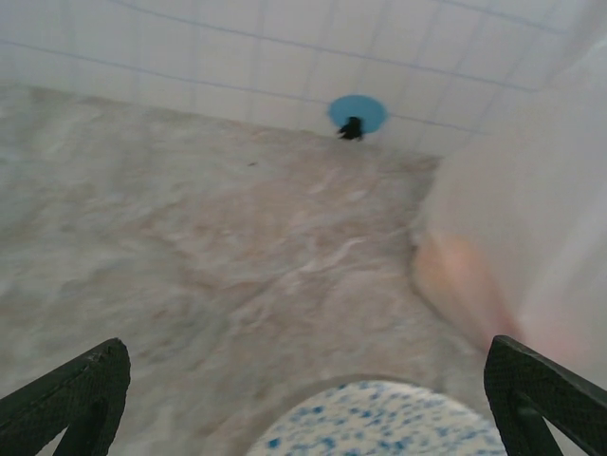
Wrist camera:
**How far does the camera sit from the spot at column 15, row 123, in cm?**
40.4cm.

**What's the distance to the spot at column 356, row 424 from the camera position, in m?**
Around 0.260m.

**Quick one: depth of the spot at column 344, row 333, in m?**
Roughly 0.316m.

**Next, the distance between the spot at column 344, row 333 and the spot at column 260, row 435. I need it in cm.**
Just about 10.6cm.

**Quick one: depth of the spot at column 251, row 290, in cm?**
About 32.5cm from the camera.

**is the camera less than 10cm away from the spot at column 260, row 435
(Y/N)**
N

